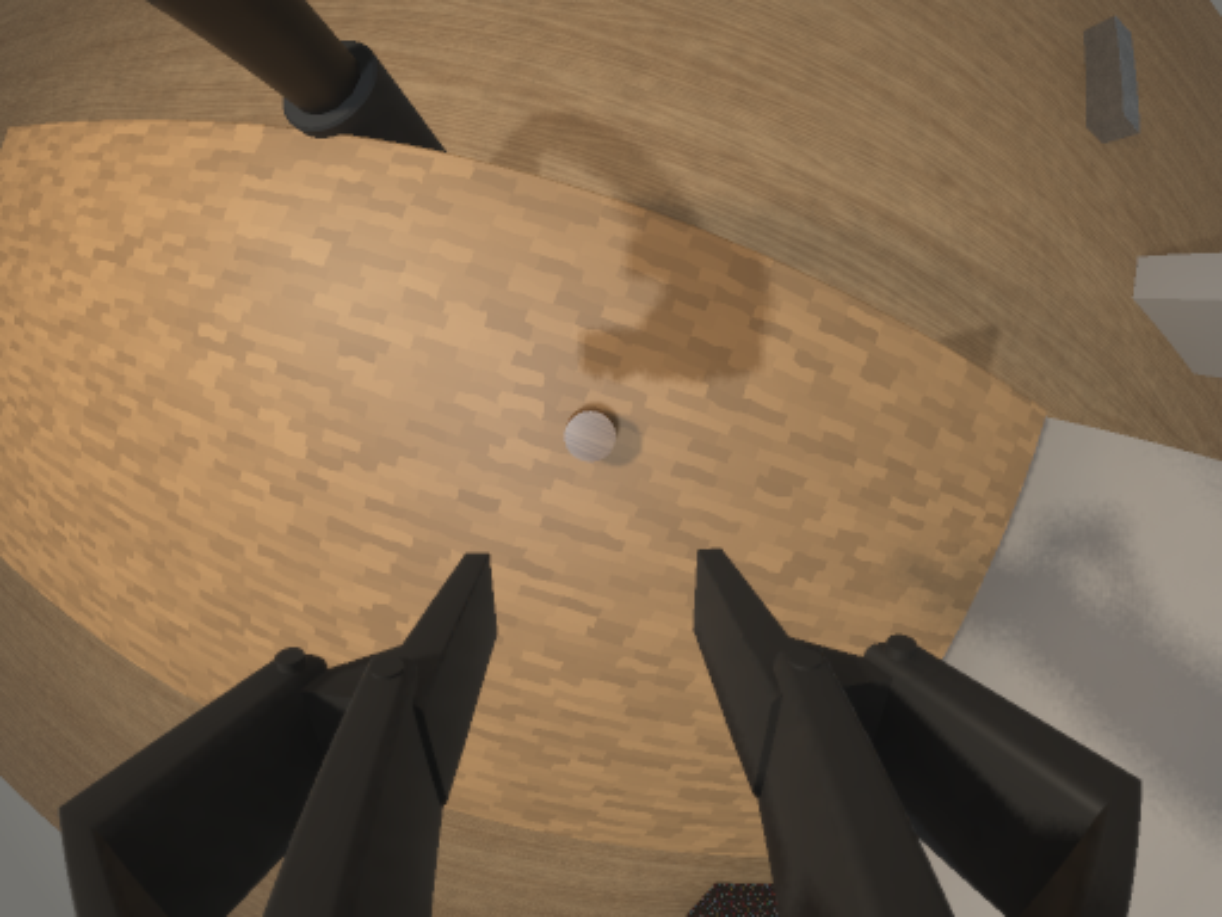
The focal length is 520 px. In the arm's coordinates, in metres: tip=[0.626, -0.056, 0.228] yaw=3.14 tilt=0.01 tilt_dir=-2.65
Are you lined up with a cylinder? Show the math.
Cylinder: at (590, 433)
Where the gripper would land: (588, 421)
Offset right in the picture ≈ 0.001 m
Offset up in the picture ≈ -0.008 m
Picture right, in the arm's axes = (cos(yaw), sin(yaw)) = (cos(3.14), sin(3.14)) = (-1.000, 0.002)
Picture up, in the arm's axes = (-sin(yaw), cos(yaw)) = (-0.002, -1.000)
Move = offset right × picture right + offset up × picture up = 0.001 × (-1.000, 0.002) + (-0.008) × (-0.002, -1.000) = (-0.001, 0.008) m
New position = tip + move = (0.626, -0.056) + (-0.001, 0.008) = (0.625, -0.048) m
Length of the move = √((-0.001)² + 0.008²) = 0.008 m
Lined up (within 0.02 m)? 0.008 < 0.02, so yes
